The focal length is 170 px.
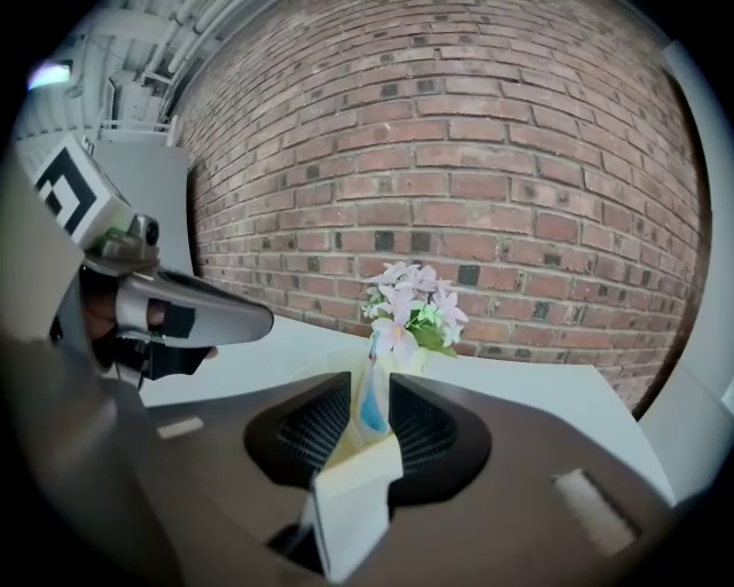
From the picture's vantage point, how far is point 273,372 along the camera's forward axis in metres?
0.292

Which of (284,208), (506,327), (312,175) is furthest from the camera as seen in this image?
(284,208)

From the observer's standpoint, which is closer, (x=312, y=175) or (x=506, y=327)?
(x=506, y=327)

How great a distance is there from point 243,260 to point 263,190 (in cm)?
26.5

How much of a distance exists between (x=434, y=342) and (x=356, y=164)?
37.3cm

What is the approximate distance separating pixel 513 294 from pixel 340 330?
42.3 cm

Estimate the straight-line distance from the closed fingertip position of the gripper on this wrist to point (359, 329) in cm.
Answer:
34.0

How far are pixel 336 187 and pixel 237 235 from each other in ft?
1.436

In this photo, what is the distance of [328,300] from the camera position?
1.483ft

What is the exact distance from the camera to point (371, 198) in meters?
0.337

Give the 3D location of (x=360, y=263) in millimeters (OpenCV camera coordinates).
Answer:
(-20, -62, 388)

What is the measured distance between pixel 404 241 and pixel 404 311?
0.557 feet

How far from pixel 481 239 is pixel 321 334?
41.7 cm

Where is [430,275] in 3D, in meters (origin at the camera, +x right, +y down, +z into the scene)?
(0.097, -0.024, 0.265)

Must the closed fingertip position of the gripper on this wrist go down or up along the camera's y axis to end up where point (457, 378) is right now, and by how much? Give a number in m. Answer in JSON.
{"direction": "down", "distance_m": 0.108}

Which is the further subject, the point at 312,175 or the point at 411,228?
the point at 312,175

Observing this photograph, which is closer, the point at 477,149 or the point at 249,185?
the point at 477,149

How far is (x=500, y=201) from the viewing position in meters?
0.251

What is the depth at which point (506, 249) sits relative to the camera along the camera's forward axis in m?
0.272

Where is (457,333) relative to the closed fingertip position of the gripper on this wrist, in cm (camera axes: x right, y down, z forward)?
(11.9, 0.2, 9.9)

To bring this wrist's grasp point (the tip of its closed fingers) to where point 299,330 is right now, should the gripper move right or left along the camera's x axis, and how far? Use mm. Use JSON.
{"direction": "left", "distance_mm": 181}

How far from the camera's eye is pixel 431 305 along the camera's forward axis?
209mm

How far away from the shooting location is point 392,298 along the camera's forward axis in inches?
9.78

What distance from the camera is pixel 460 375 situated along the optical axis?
0.932 ft

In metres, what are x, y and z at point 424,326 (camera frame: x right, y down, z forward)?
(0.068, 0.044, 0.204)

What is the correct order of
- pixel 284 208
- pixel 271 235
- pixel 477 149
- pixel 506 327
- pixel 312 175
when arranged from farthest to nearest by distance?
pixel 271 235 → pixel 284 208 → pixel 312 175 → pixel 506 327 → pixel 477 149

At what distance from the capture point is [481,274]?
303 millimetres
